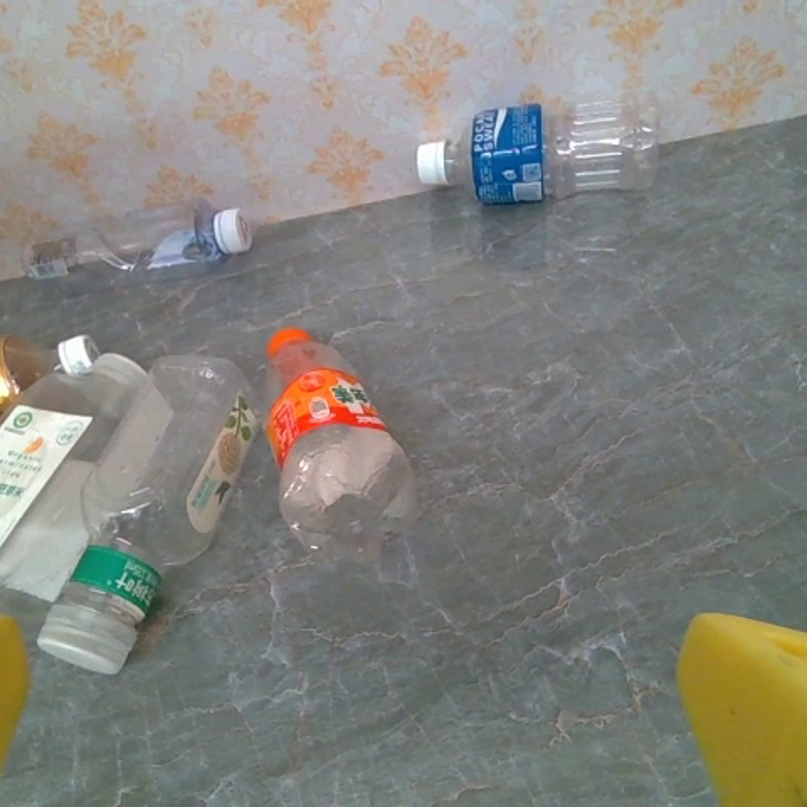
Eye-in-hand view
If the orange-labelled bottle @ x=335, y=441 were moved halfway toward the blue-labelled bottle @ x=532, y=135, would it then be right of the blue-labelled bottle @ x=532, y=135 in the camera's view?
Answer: no
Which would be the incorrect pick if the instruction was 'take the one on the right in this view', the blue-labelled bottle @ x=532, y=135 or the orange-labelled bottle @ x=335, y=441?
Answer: the orange-labelled bottle
